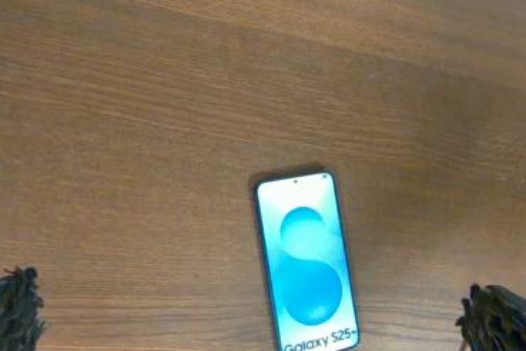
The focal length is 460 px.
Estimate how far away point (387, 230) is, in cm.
44.2
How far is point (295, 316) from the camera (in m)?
0.40
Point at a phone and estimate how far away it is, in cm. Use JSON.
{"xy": [310, 283], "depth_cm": 40.4}
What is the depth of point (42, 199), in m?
0.35
